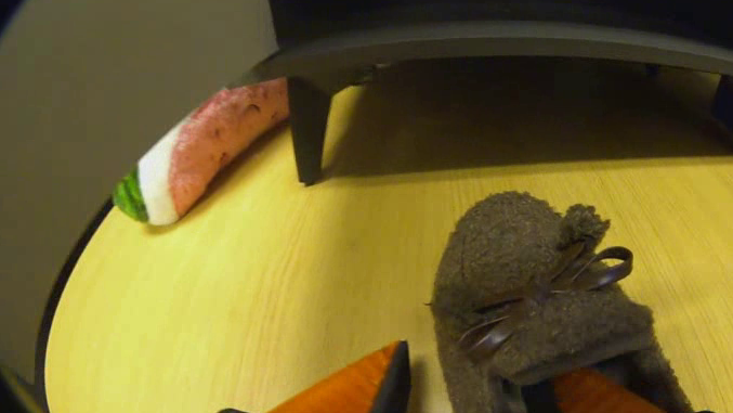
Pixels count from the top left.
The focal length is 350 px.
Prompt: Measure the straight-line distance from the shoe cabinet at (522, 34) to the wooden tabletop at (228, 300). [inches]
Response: 11.3 in

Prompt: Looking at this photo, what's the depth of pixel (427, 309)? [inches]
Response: 7.4 in

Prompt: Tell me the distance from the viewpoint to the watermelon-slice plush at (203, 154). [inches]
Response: 12.5 in

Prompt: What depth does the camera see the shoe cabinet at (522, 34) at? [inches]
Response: 7.2 in

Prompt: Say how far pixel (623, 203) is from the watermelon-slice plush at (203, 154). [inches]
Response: 14.9 in

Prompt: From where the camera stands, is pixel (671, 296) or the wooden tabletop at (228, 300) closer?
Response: pixel (671, 296)

